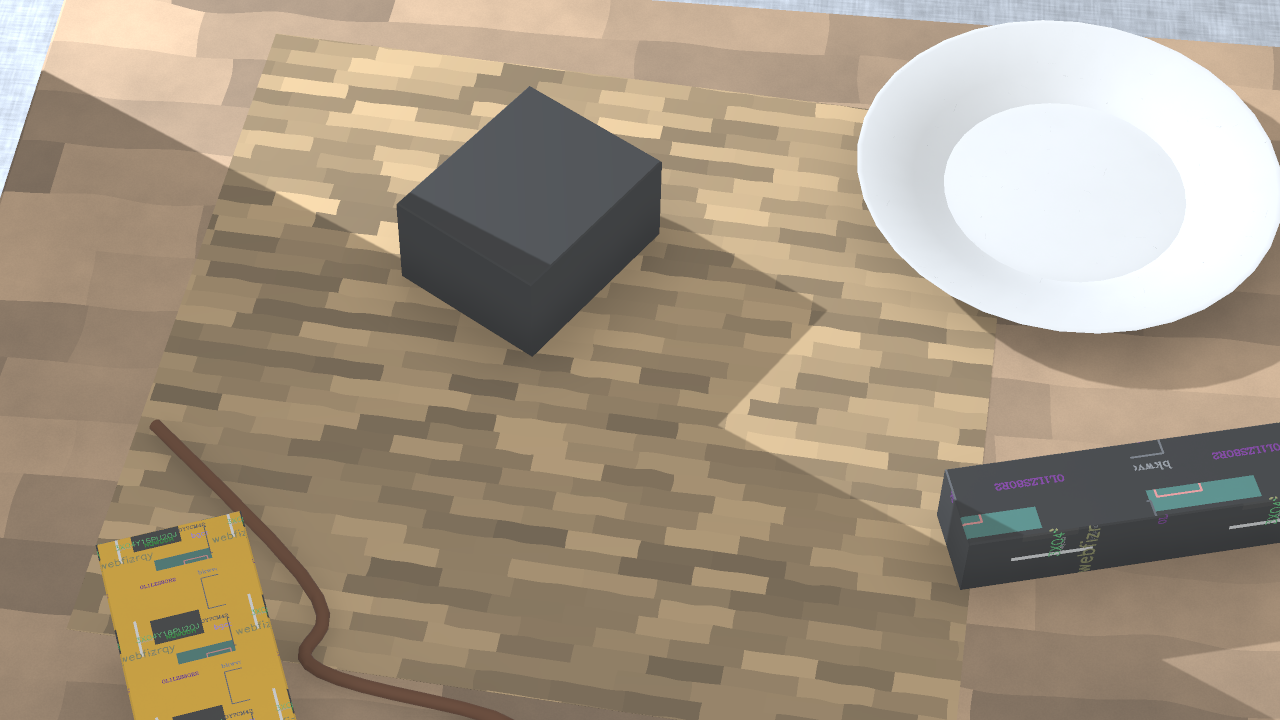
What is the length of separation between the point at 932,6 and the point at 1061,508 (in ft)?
5.465

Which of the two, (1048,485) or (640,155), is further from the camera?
(640,155)

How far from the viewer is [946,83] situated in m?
1.508

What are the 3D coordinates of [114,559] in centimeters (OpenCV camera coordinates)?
(-23.7, 9.0, 120.3)

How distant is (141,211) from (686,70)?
319mm

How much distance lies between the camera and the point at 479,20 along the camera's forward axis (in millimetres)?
1554

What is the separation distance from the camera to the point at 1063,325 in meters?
1.390

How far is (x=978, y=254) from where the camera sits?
143.9 centimetres

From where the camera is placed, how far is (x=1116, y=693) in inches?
50.18

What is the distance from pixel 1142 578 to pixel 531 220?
0.358 metres

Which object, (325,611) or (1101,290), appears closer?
(325,611)

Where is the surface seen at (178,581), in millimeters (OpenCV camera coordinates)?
(-207, 99, 1196)

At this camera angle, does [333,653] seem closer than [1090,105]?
Yes

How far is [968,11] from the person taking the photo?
2.888m

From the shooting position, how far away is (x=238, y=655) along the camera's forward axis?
1.172 m

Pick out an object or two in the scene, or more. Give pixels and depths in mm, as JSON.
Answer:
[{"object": "plate", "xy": [1069, 176], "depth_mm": 1479}]

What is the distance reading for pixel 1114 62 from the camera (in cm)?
152.0

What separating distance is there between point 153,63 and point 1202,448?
24.85 inches
